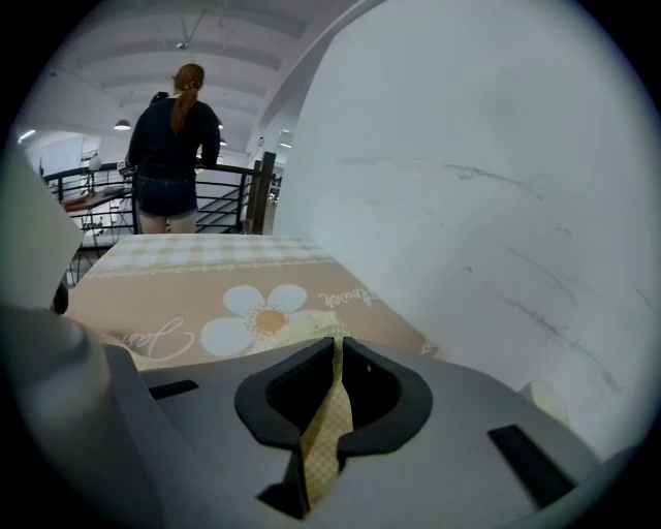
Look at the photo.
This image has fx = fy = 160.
From the camera's viewpoint, the closer of the tablecloth at pixel x=197, y=277 and the spot at pixel x=262, y=222 is the tablecloth at pixel x=197, y=277.
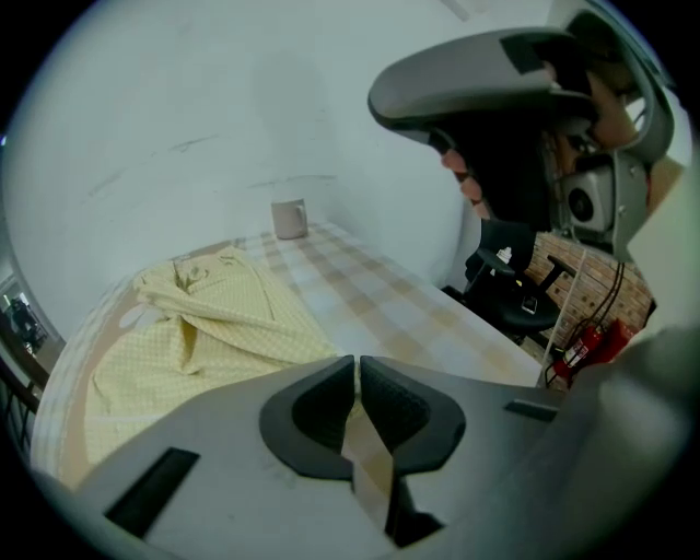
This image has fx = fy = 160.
From the camera's viewpoint, the closer of the spot at pixel x=467, y=334 and the spot at pixel x=391, y=303 is the spot at pixel x=467, y=334.
